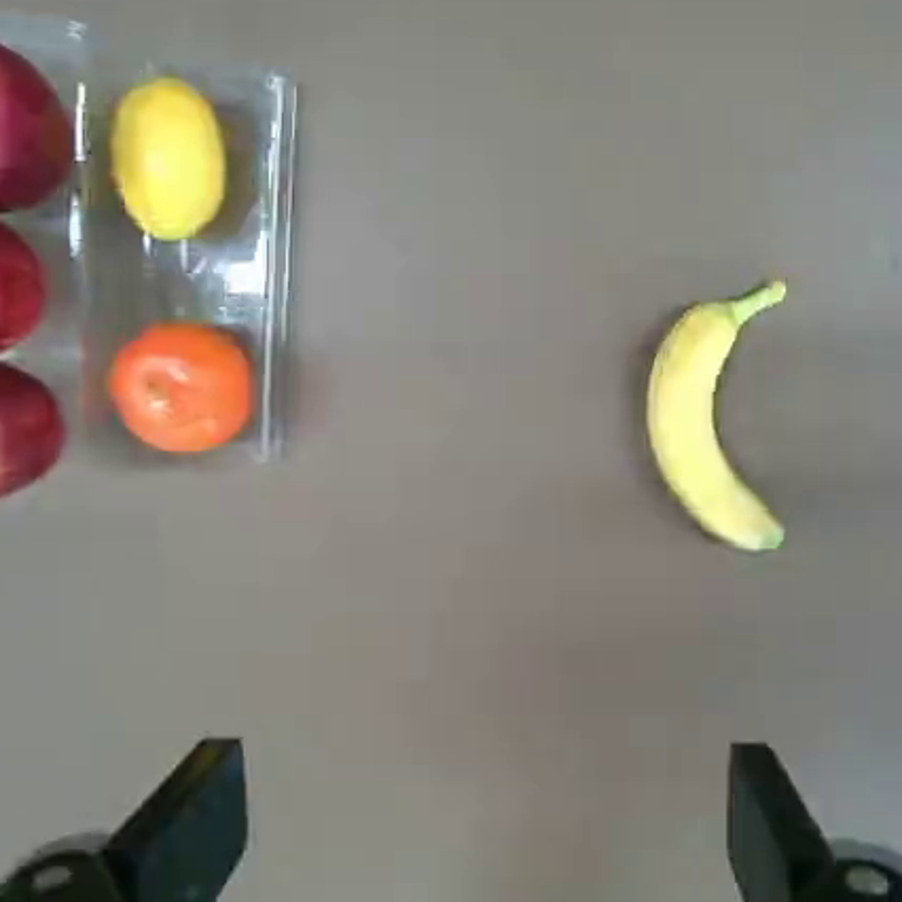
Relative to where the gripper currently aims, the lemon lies 18 cm to the left and 20 cm up.
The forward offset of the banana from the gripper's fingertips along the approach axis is 38 cm.
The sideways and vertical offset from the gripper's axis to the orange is 19 cm to the left and 7 cm up.
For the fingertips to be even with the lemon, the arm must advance 28 cm.
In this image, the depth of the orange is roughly 45 cm.
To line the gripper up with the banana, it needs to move 13 cm to the right.
